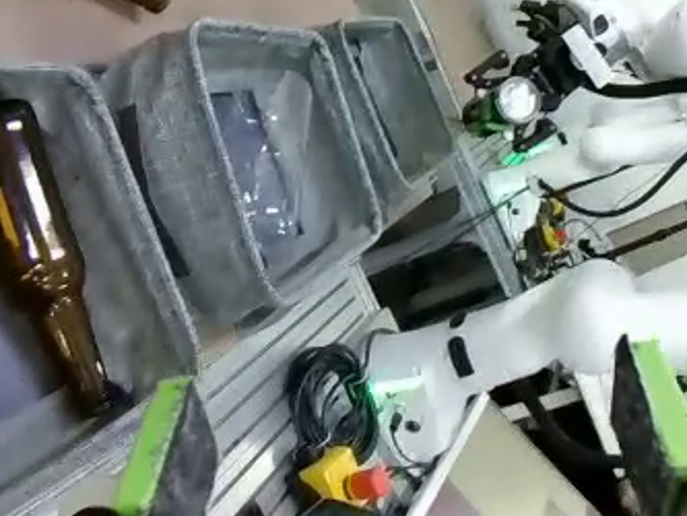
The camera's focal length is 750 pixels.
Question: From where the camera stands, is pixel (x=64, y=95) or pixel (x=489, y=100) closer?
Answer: Pixel (x=64, y=95).

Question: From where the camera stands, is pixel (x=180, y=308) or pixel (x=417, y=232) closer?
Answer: Pixel (x=180, y=308).

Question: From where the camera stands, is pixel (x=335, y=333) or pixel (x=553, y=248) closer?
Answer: Pixel (x=335, y=333).

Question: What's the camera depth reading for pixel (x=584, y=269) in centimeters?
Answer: 96.7 centimetres.

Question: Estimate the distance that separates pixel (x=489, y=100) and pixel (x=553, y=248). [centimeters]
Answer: 167.7 centimetres.

